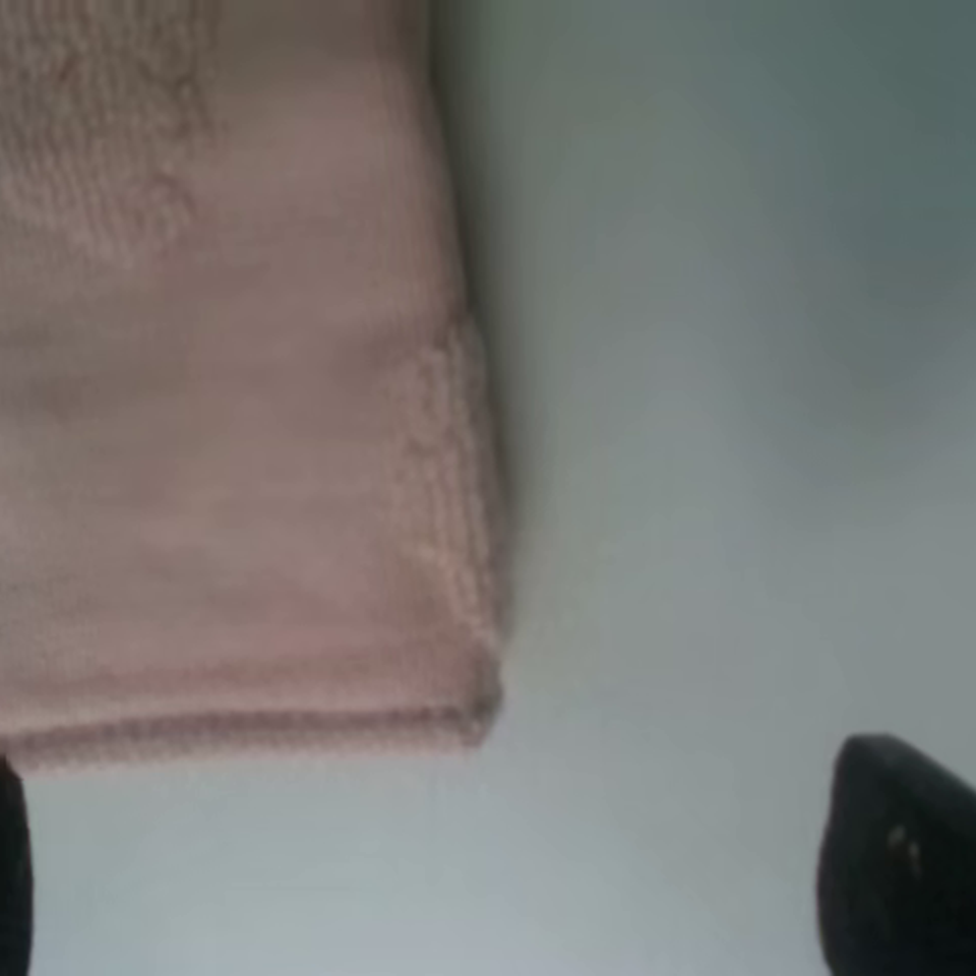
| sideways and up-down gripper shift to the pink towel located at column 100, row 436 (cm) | 4 to the left, 3 up |
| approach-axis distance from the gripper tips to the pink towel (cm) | 4 |
